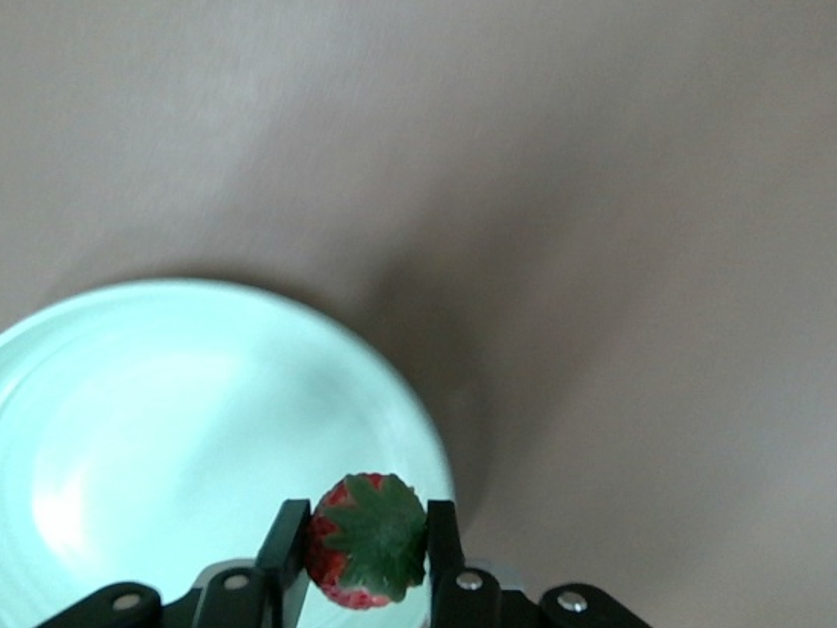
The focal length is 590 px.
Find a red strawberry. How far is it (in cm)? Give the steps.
Position in the image: (365, 532)
Opposite edges: (363, 609), (368, 474)
Size in pixels = √((368 - 363)² + (609 - 474)²) = 135 px
True size ≈ 3.1 cm
Distance = focal length × true size / size in pixels = 590 × 3.1 / 135 = 13.5 cm
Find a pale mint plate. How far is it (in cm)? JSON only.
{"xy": [129, 437], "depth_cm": 22.9}
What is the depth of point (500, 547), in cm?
26.3
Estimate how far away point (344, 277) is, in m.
0.226
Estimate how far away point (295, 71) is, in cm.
20.7
